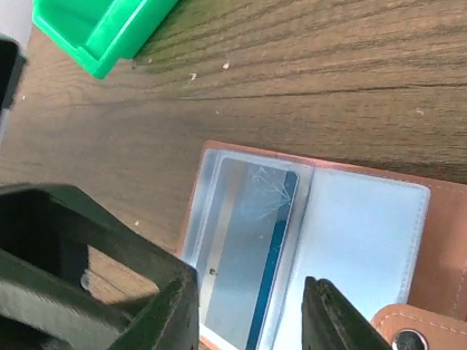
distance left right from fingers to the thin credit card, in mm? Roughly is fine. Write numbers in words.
one millimetre to the left
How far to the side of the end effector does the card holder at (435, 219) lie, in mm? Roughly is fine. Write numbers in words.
sixty-six millimetres to the right
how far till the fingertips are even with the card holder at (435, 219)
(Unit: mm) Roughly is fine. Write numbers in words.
fifty-nine millimetres
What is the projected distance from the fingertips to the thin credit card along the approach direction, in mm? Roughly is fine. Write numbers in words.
one hundred five millimetres
